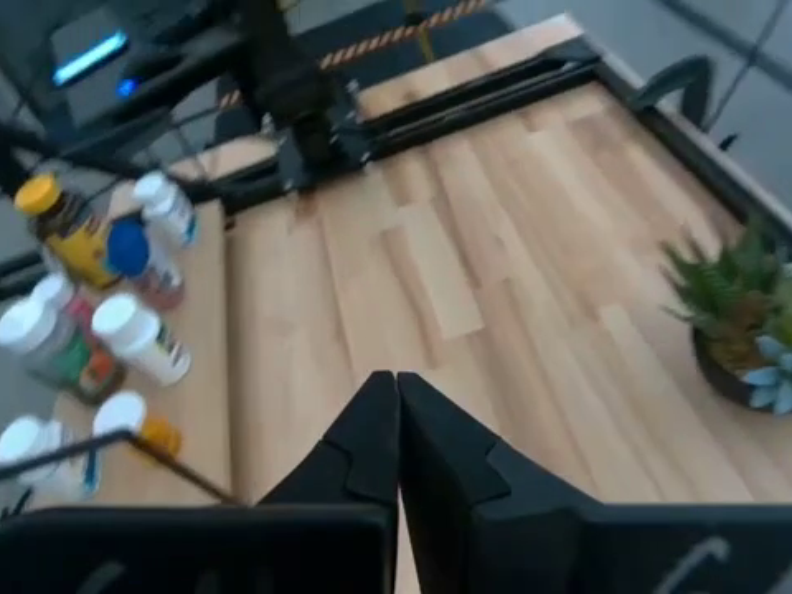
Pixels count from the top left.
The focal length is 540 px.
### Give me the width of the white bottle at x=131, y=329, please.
4.6 centimetres.

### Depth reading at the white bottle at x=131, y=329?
47.1 centimetres.

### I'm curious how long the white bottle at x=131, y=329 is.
10.4 centimetres.

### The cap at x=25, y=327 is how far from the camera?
46.9 centimetres.

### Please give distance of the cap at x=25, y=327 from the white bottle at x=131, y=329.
9.3 centimetres.

